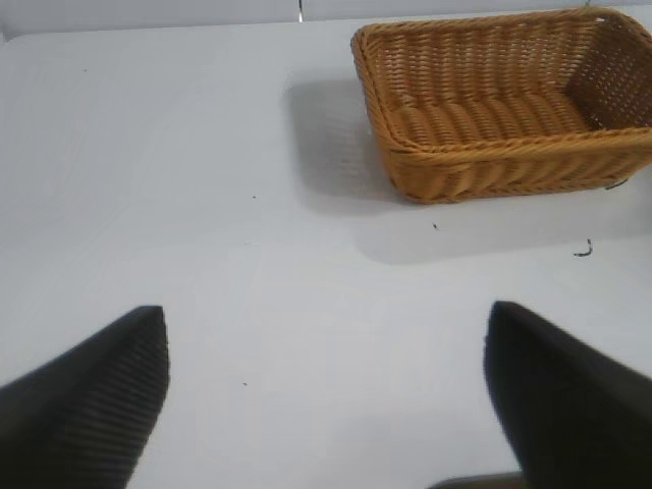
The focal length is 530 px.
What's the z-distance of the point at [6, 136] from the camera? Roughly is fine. 47 cm
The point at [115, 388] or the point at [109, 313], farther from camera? The point at [109, 313]
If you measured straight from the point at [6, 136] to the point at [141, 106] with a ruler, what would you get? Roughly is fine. 12 cm
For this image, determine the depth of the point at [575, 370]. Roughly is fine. 9 cm
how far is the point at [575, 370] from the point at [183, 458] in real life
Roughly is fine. 28 cm
